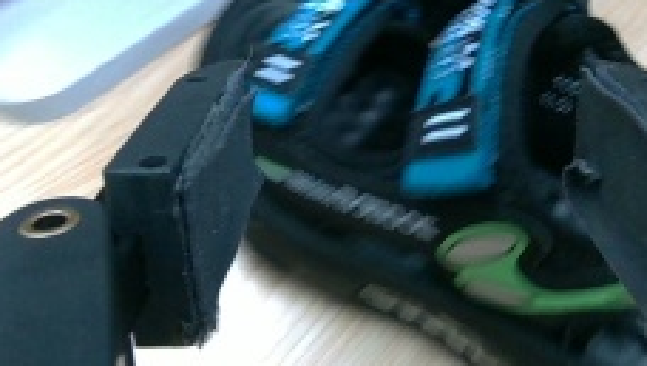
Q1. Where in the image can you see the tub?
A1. I can't see the tub here.

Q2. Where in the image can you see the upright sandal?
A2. column 455, row 194

